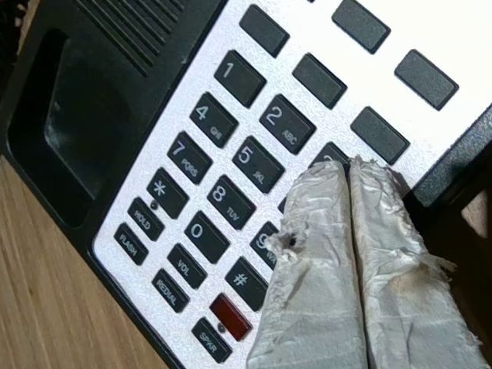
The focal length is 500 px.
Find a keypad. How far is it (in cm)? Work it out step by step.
Location: (254, 160)
Opposite edges: (240, 147), (275, 182)
Apparent size = √((275 − 240)² + (182 − 147)²) = 49 px
Actual size ≈ 1.6 cm
Depth = focal length × actual size / apparent size = 500 × 1.6 / 49 = 16.3 cm
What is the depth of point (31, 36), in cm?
19.4
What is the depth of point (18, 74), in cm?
20.1
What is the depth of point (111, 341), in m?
0.221
